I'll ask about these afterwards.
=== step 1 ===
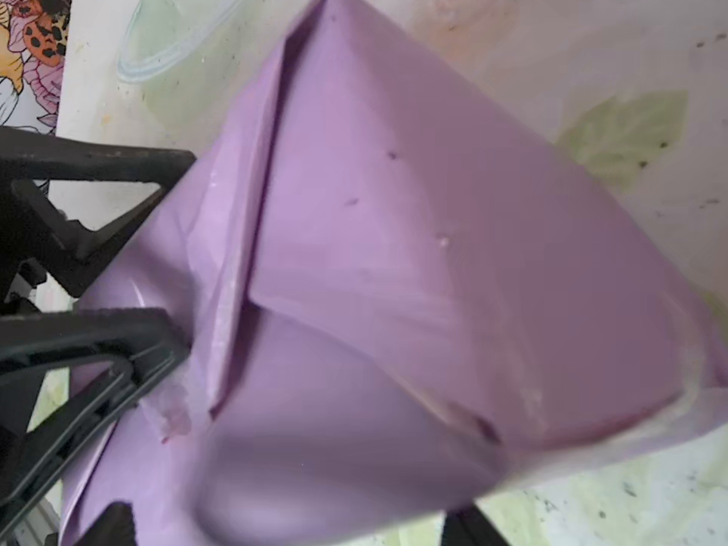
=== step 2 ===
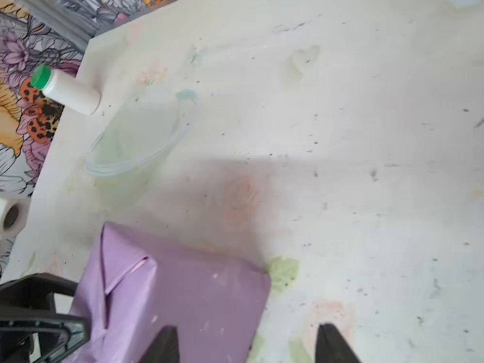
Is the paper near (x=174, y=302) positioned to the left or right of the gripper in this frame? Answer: Left
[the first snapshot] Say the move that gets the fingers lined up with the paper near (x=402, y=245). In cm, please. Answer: 1.7 cm right; 5.5 cm up
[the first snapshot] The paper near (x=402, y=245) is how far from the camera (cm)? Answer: 7.1 cm
